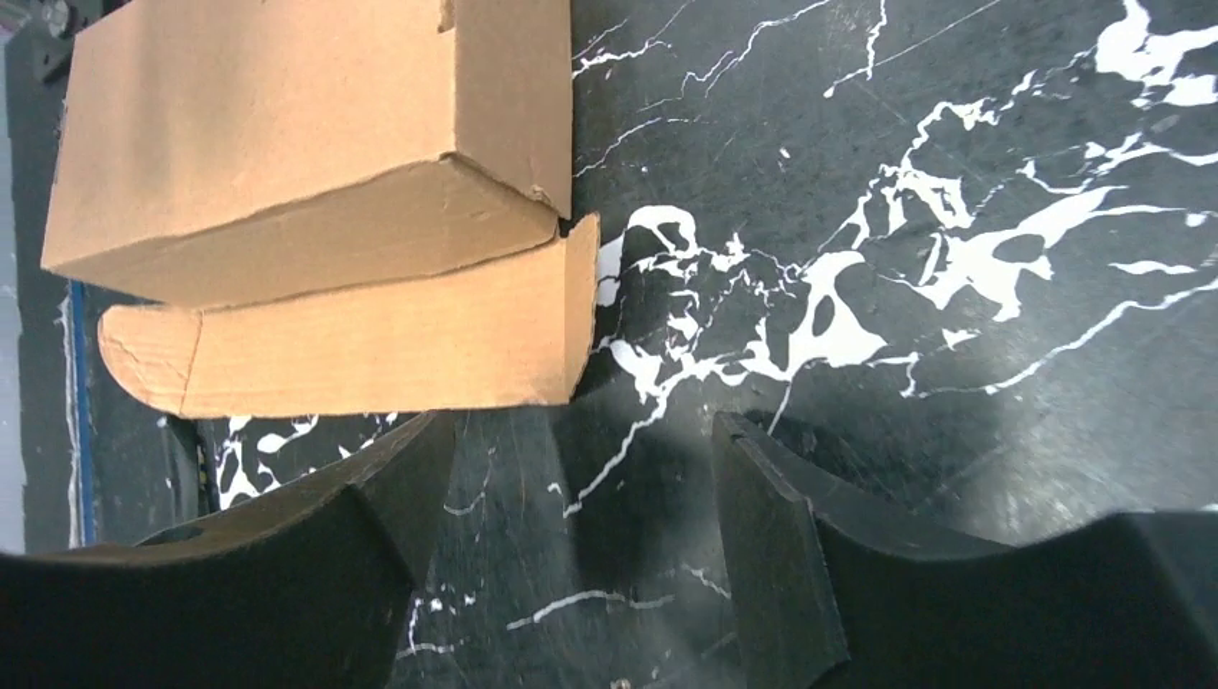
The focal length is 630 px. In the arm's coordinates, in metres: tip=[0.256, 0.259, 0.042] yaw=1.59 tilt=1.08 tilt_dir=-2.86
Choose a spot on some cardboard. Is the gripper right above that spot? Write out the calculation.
Cardboard: at (467, 338)
Going straight down, the gripper lands at: (620, 426)
Offset right in the picture ≈ -0.050 m
Offset up in the picture ≈ 0.028 m
Picture right, in the arm's axes = (cos(yaw), sin(yaw)) = (cos(1.59), sin(1.59)) = (-0.019, 1.000)
Picture up, in the arm's axes = (-sin(yaw), cos(yaw)) = (-1.000, -0.019)
Move = offset right × picture right + offset up × picture up = -0.050 × (-0.019, 1.000) + 0.028 × (-1.000, -0.019) = (-0.027, -0.051) m
Goal = tip + move = (0.256, 0.259) + (-0.027, -0.051) = (0.229, 0.208) m
Length of the move = √((-0.027)² + (-0.051)²) = 0.058 m
Lined up (within 0.02 m)? 0.058 ≥ 0.02, so no
